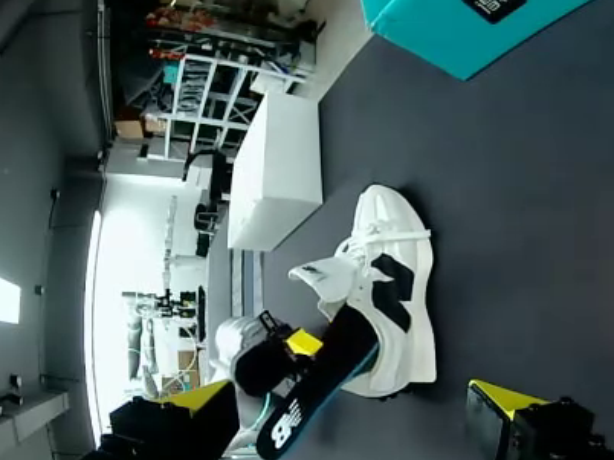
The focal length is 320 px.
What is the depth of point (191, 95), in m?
3.125
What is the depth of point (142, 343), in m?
2.091
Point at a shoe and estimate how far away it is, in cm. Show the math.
Pixel: (379, 271)
Edges: (351, 237), (422, 382)
Size in pixels = sqrt((422 - 351)^2 + (382 - 237)^2) = 161 px
True size ≈ 20.7 cm
Depth = focal length * true size / size in pixels = 320 * 20.7 / 161 = 41.1 cm
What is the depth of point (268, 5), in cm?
336.9
